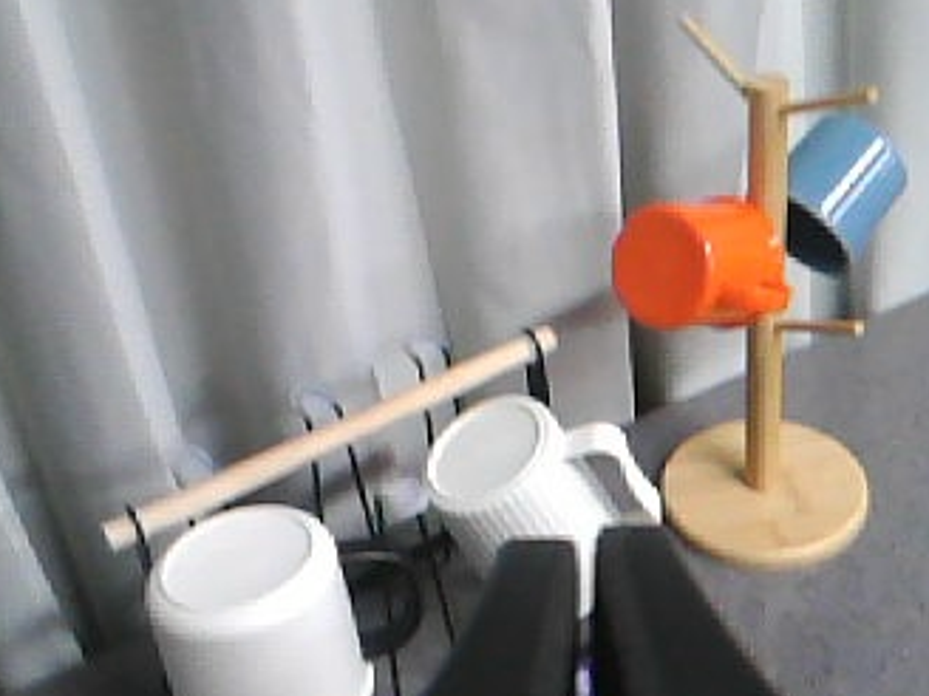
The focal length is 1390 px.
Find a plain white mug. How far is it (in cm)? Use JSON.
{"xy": [270, 677], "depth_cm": 63.2}
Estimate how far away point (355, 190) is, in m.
0.78
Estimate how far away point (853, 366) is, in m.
0.99
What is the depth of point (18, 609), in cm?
78.8
